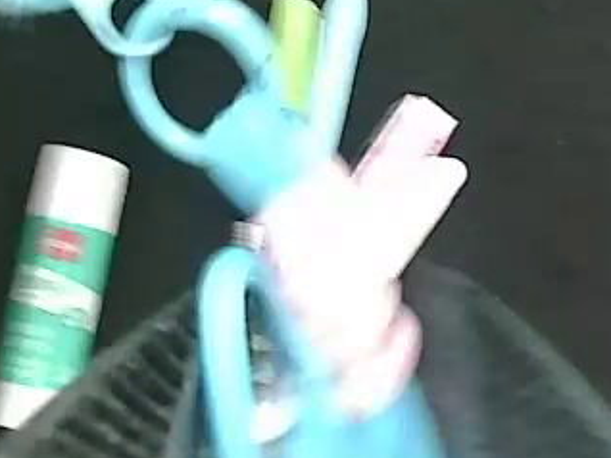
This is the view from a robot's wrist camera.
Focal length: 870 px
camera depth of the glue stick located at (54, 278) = 257 millimetres.
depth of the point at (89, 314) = 264 millimetres.
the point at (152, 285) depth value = 282 millimetres.
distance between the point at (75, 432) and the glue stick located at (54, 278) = 163 millimetres.
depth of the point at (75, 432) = 101 millimetres.
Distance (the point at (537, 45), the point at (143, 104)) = 156 millimetres.
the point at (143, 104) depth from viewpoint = 282 millimetres.
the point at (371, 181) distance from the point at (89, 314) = 106 millimetres.
